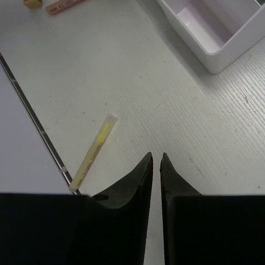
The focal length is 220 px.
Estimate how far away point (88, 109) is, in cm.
29.9
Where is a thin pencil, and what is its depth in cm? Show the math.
Pixel: (93, 153)
Endpoints: (72, 191), (113, 114)
Span in the image = √((113 − 72)² + (191 − 114)²) = 87 px
Physical span ≈ 12.0 cm
Distance from the camera = focal length × physical span / span in the image = 220 × 12.0 / 87 = 30.3 cm
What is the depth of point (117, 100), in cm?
28.9
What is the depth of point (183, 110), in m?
0.267
